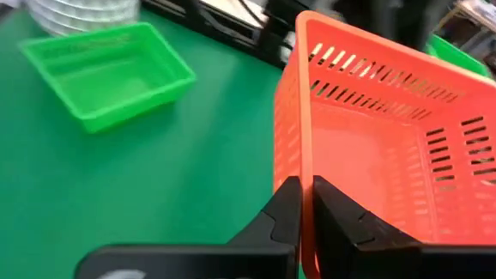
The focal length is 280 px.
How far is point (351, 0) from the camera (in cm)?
21.2
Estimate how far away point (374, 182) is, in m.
0.192
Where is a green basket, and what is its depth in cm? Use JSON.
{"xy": [113, 69], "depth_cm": 38.5}
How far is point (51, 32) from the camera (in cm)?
36.6
